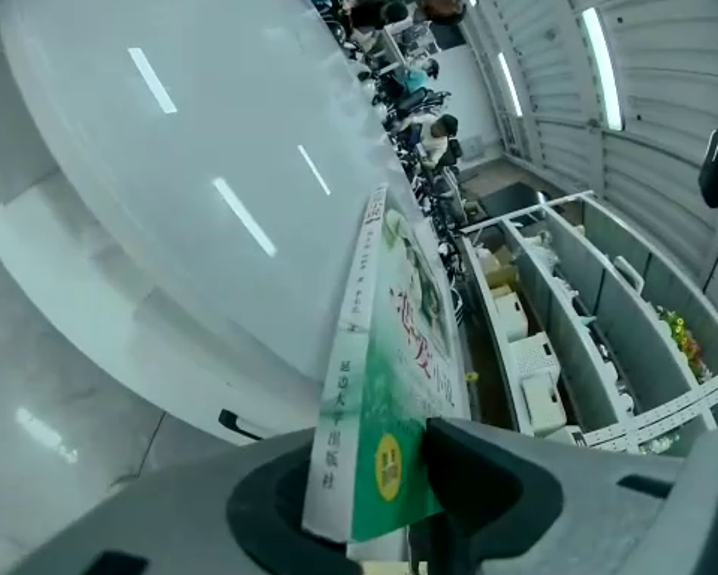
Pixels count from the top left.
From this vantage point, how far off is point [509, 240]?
Approximately 1.82 m

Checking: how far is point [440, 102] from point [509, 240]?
Approximately 2.29 m

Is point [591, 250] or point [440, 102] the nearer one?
Point [591, 250]

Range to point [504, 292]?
Approximately 1.35 m

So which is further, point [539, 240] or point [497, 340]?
Point [539, 240]

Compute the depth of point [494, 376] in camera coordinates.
Approximately 1.48 m

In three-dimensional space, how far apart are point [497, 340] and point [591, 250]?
Approximately 1.00 m

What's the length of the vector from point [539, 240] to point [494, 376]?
Approximately 1.30 m

